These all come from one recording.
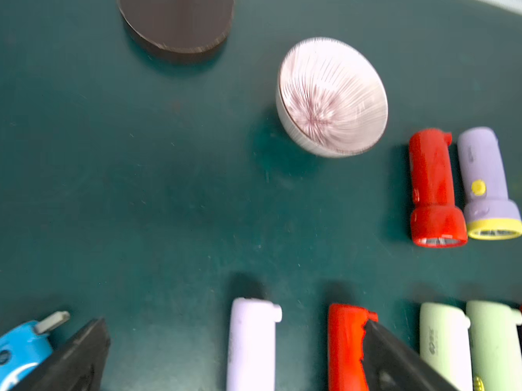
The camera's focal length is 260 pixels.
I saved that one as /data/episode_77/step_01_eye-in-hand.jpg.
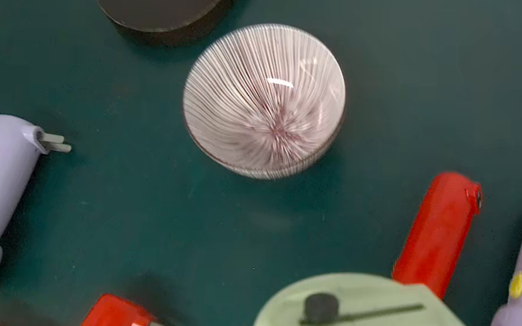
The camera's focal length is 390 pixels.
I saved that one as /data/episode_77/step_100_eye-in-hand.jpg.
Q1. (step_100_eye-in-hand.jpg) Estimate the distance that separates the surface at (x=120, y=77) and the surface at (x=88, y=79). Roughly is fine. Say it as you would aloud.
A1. Three centimetres.

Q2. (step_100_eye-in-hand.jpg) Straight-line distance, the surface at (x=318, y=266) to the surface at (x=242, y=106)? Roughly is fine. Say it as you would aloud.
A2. Thirteen centimetres.

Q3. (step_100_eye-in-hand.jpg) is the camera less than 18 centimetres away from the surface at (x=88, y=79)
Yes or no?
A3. No.

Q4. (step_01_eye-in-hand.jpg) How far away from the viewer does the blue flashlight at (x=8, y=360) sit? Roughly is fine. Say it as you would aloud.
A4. Fifteen centimetres.

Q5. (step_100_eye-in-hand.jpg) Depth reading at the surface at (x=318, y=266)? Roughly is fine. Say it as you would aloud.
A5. Twenty-eight centimetres.

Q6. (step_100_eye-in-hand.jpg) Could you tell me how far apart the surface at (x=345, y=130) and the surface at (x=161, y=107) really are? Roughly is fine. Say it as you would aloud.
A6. Sixteen centimetres.

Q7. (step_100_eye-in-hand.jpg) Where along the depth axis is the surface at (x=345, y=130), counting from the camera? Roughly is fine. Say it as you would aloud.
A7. Thirty-three centimetres.

